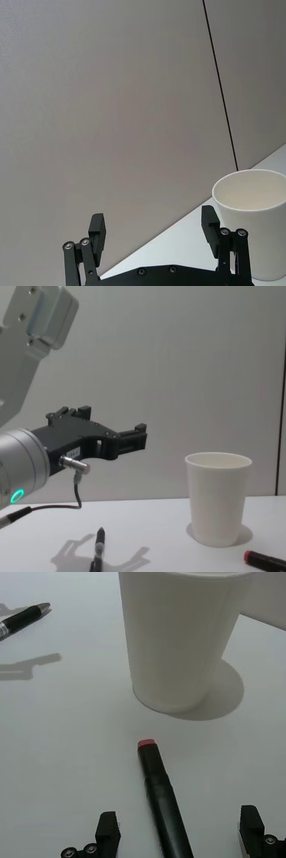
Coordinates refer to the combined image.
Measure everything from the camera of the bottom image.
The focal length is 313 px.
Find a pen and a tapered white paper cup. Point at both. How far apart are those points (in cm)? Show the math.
Pen: pixel (161, 789), depth: about 19.5 cm
Tapered white paper cup: pixel (184, 624), depth: about 18.7 cm
Offset in the image plane: about 10.1 cm
Depth offset = 19.5 - 18.7 = 0.8 cm
Total distance = sqrt(offset in the image plane^2 + depth offset^2) = sqrt(10.1^2 + 0.8^2) = 10.1 cm
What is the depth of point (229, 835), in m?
0.201
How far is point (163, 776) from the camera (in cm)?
20.3
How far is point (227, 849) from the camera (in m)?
0.195
